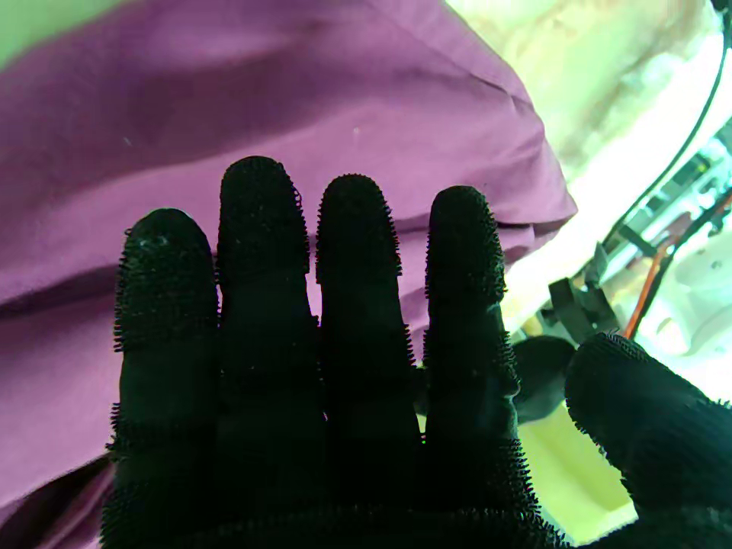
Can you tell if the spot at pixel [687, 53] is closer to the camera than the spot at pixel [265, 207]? No
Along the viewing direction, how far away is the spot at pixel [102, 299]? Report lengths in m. The depth is 0.136 m.
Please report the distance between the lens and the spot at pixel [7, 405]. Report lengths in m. It's roughly 0.137 m from the lens.
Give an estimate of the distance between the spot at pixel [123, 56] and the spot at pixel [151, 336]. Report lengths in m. Just about 0.061 m.
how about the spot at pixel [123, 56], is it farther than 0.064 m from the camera Yes
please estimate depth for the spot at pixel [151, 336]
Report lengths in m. It's 0.081 m away.
